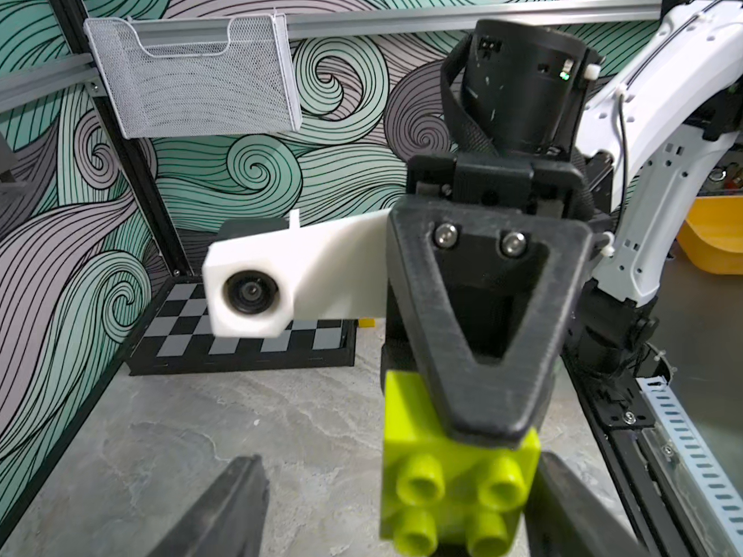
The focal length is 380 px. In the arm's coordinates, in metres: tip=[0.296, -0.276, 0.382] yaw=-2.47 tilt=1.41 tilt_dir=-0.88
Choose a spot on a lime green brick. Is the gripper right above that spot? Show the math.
Lime green brick: pixel (456, 496)
Spot straight below the gripper: (392, 469)
Gap right in the image ≈ 0.014 m
Gap up in the image ≈ -0.010 m
Image right, in the arm's axes = (cos(yaw), sin(yaw)) = (cos(-2.47), sin(-2.47)) = (-0.783, -0.622)
Image up, in the arm's axes = (-sin(yaw), cos(yaw)) = (0.622, -0.783)
Move = gap right × image right + gap up × image up = 0.014 × (-0.783, -0.622) + (-0.010) × (0.622, -0.783) = (-0.017, -0.001) m
New position = tip + move = (0.296, -0.276) + (-0.017, -0.001) = (0.279, -0.277) m
Distance to move = √((-0.017)² + (-0.001)²) = 0.017 m
Lined up (within 0.02 m)? 0.017 < 0.02, so yes
